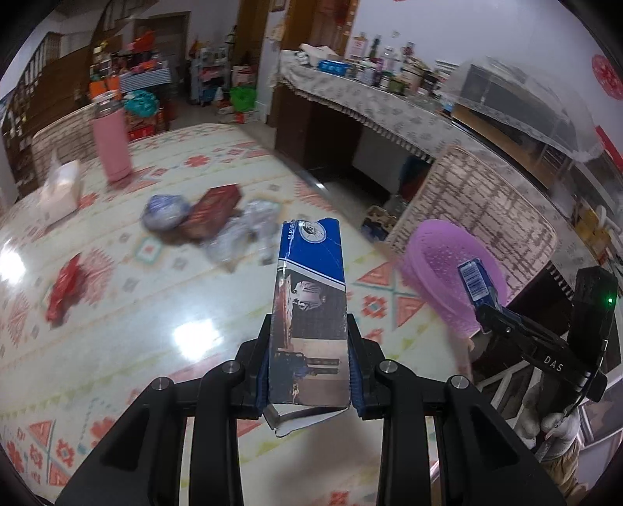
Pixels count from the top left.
The distance from the camera to the patterned counter near <117, 311> is 20.4 cm.
From the look of it, pixel <108, 201> is 31.1 cm from the camera.
Of pixel <210, 254> and the flattened blue carton near <310, 308>, the one in front from the camera's view is the flattened blue carton near <310, 308>.
Measured from the camera, pixel <483, 164> is 46.4 cm away.
